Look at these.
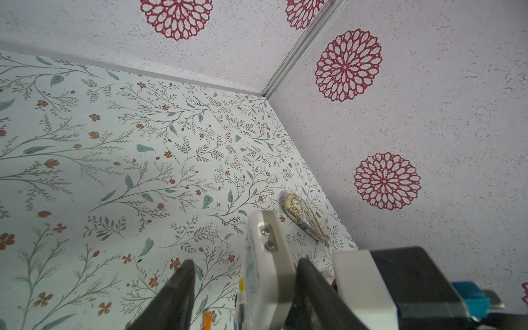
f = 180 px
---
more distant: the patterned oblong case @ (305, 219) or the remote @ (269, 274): The patterned oblong case
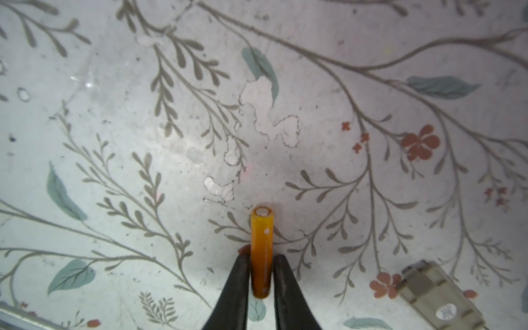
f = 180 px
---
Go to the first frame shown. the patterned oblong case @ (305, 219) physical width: 57 millimetres
